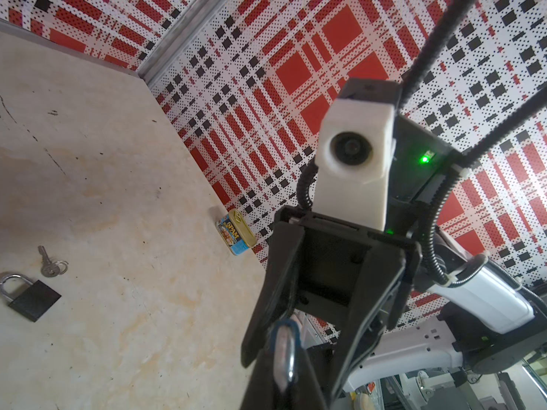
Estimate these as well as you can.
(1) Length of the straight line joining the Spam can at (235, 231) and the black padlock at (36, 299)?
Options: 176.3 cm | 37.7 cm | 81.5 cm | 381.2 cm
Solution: 37.7 cm
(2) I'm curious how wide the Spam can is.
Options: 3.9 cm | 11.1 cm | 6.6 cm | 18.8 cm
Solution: 6.6 cm
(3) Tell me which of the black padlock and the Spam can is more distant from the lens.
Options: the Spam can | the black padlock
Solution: the Spam can
